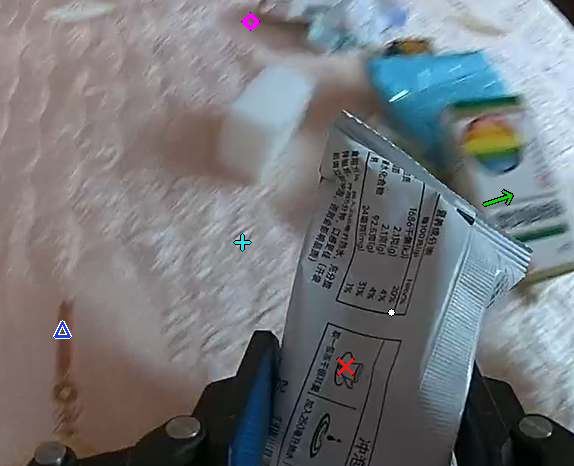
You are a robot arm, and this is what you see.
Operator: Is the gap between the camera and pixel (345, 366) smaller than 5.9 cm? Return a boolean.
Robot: false
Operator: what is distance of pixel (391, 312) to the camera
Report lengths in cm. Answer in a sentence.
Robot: It's about 9.9 cm away.
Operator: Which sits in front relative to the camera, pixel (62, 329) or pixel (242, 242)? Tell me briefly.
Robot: pixel (62, 329)
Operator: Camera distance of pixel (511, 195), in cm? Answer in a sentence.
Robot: I'd estimate 20.7 cm.
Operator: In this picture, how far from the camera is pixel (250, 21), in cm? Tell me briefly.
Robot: Roughly 34.4 cm from the viewpoint.
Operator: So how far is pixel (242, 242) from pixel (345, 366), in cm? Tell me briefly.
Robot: Around 13.3 cm.
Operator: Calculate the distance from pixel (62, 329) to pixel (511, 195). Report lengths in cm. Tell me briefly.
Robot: 22.8 cm
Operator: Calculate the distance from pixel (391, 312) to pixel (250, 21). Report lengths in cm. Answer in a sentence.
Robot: I get 31.7 cm.
